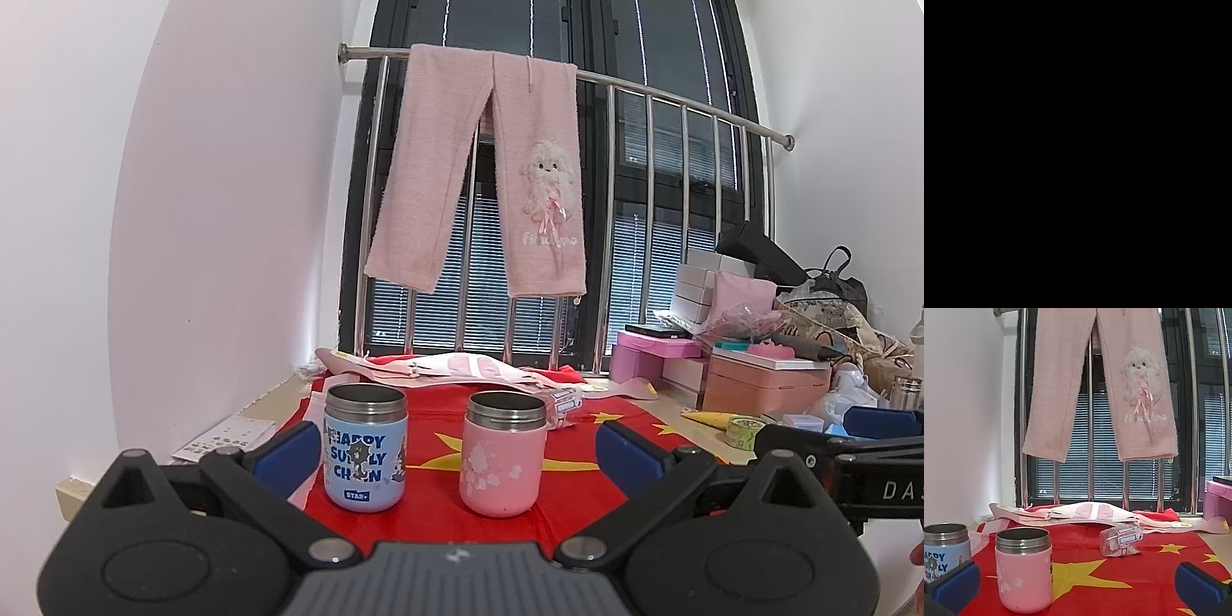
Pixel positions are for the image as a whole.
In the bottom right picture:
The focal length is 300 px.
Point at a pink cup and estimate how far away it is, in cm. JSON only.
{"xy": [1024, 571], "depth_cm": 39.1}
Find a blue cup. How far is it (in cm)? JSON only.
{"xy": [944, 549], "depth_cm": 41.4}
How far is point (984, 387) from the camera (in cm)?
107.7
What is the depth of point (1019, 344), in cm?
112.7
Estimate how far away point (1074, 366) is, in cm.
101.6
